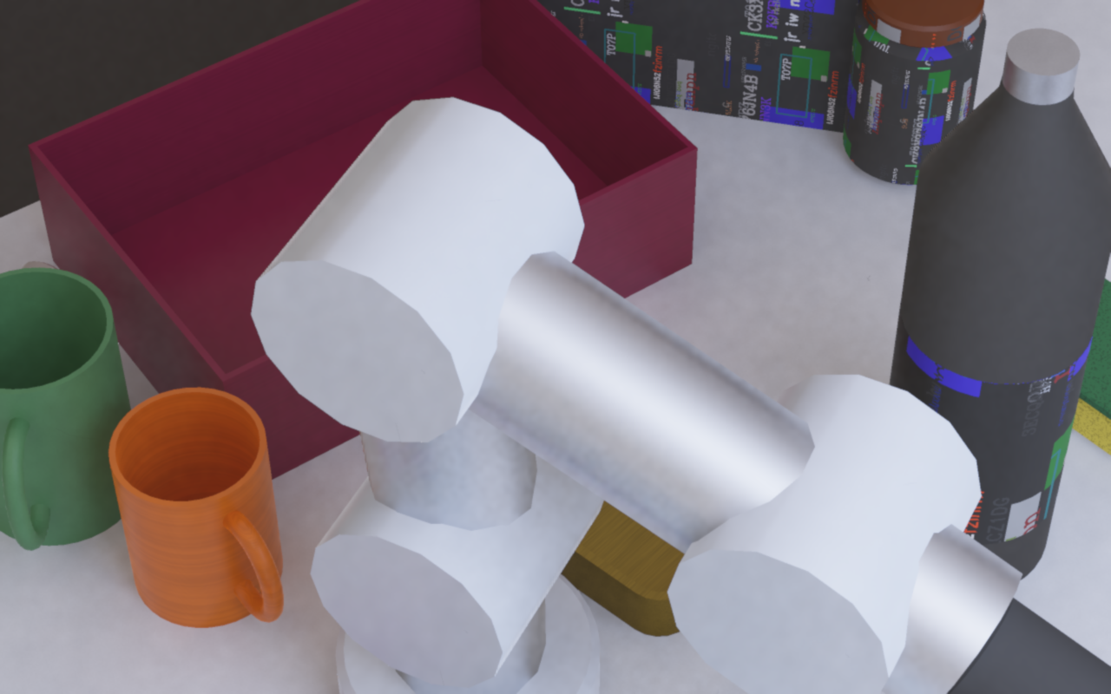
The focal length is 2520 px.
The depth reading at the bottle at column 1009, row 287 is 42.4 in.
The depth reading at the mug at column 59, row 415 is 47.0 in.
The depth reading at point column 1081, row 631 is 48.0 in.
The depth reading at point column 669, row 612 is 47.5 in.
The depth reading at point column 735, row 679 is 40.3 in.
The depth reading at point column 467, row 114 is 39.1 in.
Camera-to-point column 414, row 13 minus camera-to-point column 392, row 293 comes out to 20.0 in.
